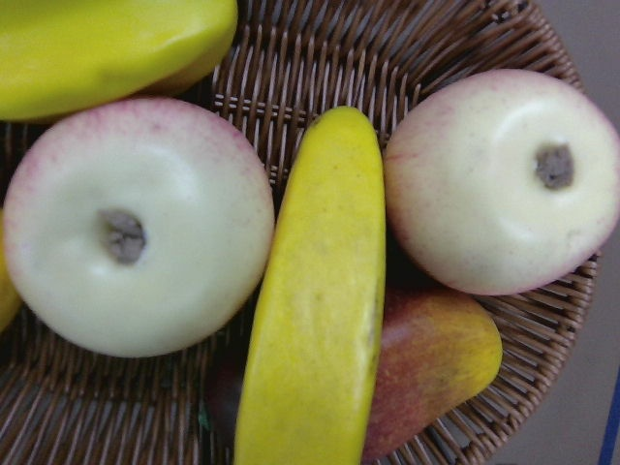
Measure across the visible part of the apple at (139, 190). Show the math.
Real size ≈ 7.1 cm
Edge pixels: (139, 99), (139, 356)
Apparent size = 356 − 99 = 257 px
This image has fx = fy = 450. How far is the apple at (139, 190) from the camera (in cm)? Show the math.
Depth = focal length × real size / apparent size = 450 × 7.1 / 257 = 12.4 cm
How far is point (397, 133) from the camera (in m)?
0.17
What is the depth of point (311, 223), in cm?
13.6
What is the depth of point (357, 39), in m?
0.19
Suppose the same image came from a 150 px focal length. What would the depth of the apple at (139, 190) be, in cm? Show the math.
Depth = focal length × real size / apparent size = 150 × 7.1 / 257 = 4.1 cm
